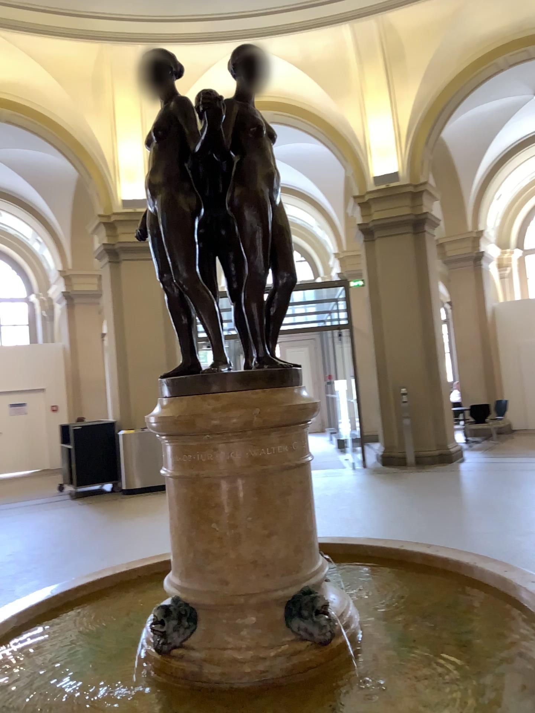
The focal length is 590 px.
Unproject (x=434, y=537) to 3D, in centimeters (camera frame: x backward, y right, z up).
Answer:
(-245, 69, -76)

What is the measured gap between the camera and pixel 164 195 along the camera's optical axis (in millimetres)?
1709

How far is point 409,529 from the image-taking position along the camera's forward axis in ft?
8.75

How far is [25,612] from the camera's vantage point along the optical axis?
2096mm

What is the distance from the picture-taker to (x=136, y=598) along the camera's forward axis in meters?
2.37

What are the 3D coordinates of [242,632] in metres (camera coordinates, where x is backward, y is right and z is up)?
(-1.54, -0.07, -0.72)

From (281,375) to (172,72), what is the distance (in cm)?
96

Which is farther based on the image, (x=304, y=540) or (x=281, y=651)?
(x=304, y=540)

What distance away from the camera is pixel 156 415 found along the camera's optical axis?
168 cm

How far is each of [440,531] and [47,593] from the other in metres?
1.61

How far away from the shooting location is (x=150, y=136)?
68.6 inches

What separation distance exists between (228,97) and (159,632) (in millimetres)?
1561

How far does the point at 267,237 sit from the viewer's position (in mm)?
1745

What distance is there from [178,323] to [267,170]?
0.52 meters

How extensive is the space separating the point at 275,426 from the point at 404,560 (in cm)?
111

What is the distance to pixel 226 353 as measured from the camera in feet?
6.22

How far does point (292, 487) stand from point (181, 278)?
0.67 m

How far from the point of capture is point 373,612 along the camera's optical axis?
2020 mm

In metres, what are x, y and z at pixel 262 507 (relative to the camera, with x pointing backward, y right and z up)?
(-1.62, -0.02, -0.42)
